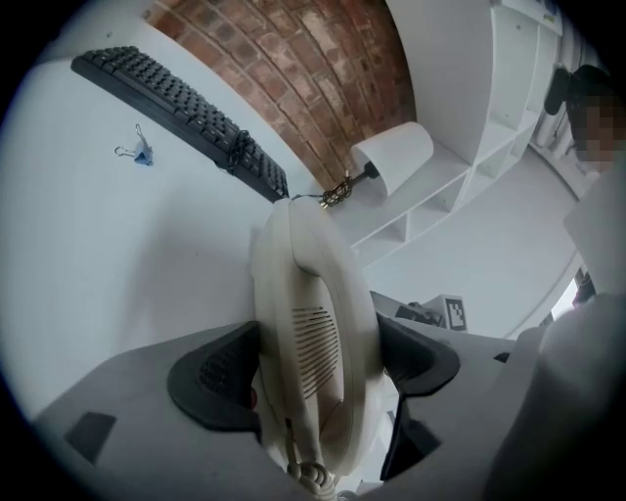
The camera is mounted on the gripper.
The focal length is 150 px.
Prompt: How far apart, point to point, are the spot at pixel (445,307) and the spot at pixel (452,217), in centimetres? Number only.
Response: 92

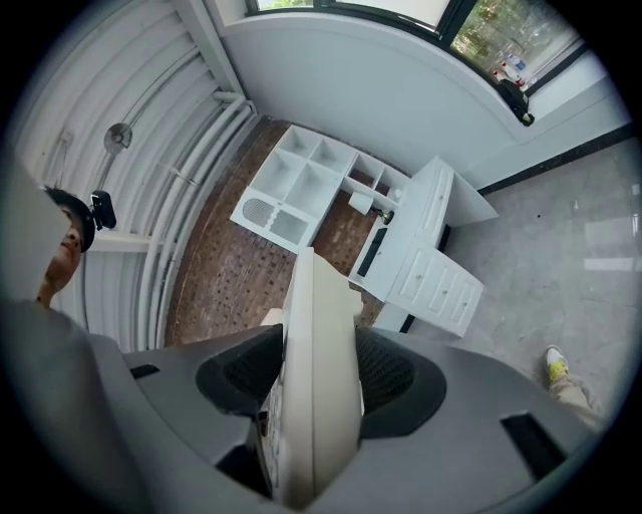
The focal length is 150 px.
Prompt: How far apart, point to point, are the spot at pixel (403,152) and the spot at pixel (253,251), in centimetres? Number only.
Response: 171

